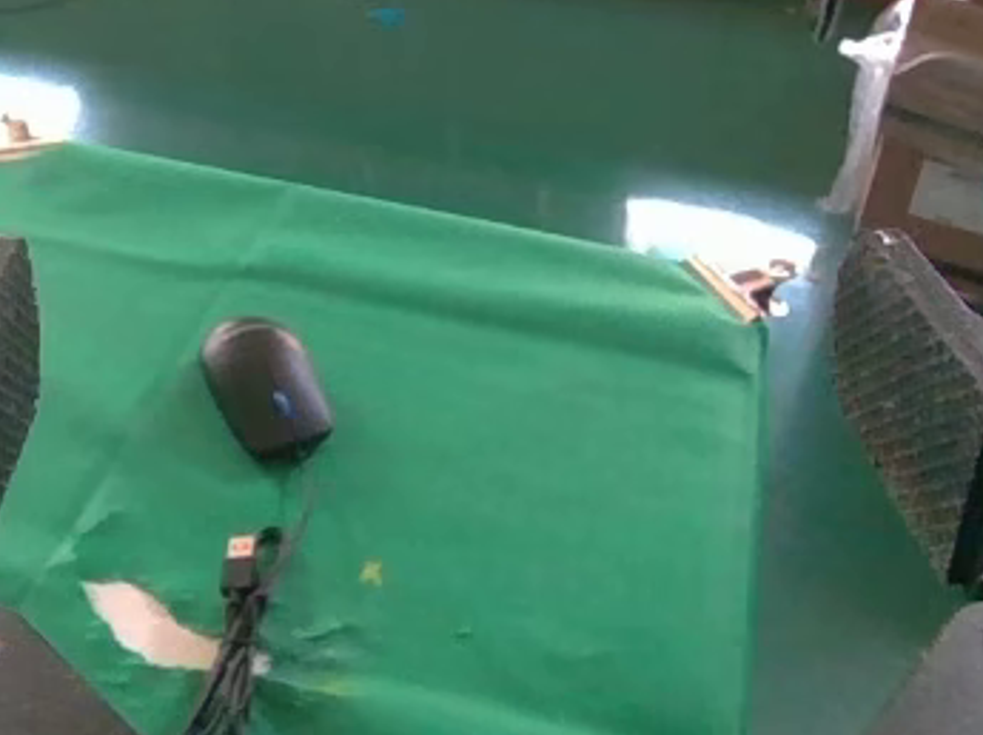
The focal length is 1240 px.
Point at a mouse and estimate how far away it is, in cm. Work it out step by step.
Pixel: (260, 383)
Edge pixels: (219, 412), (314, 365)
Size in pixels = sqrt((314 - 219)^2 + (412 - 365)^2) = 106 px
Real size ≈ 5.8 cm
Distance from the camera = focal length * real size / size in pixels = 1240 * 5.8 / 106 = 67.8 cm
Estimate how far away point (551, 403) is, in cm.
72.0
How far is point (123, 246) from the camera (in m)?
0.839
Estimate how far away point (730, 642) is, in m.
0.590
